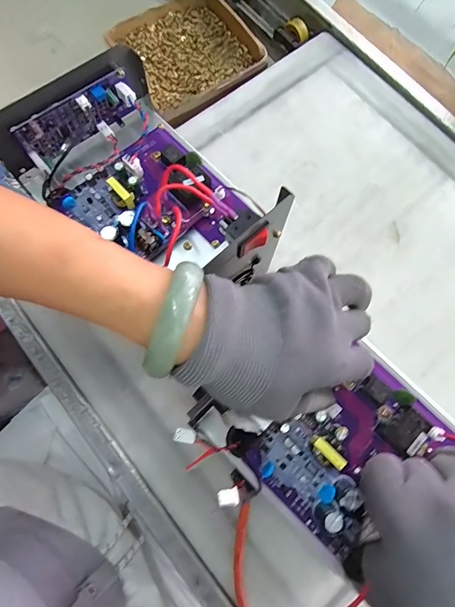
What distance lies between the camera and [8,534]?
1.210ft

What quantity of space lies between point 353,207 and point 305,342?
13.47 inches

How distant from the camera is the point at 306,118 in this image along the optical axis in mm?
545

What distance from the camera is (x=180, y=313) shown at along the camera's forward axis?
198 millimetres

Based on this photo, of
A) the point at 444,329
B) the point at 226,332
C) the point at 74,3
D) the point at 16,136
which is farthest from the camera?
the point at 74,3

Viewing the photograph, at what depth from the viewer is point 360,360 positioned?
0.25 meters

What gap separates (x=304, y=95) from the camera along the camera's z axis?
21.88 inches

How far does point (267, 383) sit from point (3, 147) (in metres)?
0.29

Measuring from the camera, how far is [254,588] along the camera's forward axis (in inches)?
16.00

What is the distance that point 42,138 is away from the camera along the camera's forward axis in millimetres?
328

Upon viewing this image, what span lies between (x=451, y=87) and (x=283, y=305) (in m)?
0.55

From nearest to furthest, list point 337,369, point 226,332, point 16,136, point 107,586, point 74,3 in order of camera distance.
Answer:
point 226,332, point 337,369, point 16,136, point 107,586, point 74,3

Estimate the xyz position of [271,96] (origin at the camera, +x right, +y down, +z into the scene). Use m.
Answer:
(0.064, -0.303, 0.553)

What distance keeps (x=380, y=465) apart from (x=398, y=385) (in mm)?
70

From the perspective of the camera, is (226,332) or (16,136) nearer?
(226,332)

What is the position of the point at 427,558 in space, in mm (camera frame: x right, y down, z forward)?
(101, 129, 194)

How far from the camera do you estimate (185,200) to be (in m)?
0.37

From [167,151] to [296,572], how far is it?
0.45 metres

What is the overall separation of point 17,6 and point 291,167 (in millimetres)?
598

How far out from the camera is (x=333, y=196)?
51.2cm

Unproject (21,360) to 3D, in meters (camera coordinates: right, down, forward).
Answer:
(-0.591, 0.163, 1.112)

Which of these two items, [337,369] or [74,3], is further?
[74,3]
